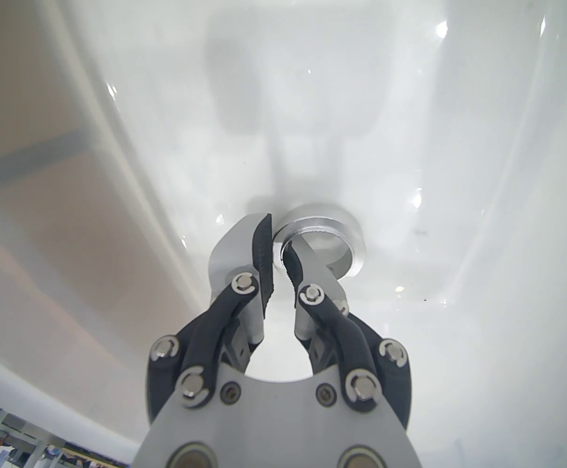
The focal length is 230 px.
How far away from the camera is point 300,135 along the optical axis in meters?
0.098

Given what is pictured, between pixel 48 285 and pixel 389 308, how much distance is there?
0.586ft

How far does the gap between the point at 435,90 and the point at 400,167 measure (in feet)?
0.101

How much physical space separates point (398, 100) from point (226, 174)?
0.080 meters

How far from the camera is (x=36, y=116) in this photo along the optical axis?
2.98 inches

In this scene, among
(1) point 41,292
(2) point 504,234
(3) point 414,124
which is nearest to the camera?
(1) point 41,292

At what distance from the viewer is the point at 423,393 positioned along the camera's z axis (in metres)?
0.221

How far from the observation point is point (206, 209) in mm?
124

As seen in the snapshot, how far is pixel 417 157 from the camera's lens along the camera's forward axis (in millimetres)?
98

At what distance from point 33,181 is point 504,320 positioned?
266 millimetres

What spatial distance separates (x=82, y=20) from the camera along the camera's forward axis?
7.7cm

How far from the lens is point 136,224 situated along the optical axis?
11.6 cm

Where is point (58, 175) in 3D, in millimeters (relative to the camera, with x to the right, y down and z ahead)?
(-91, -24, 84)

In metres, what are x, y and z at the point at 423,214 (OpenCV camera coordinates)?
(0.070, -0.010, 0.113)

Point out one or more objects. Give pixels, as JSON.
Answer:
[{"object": "metal ring", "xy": [349, 241]}]

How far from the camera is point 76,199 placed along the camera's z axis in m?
0.090

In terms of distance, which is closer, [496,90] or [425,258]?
[496,90]
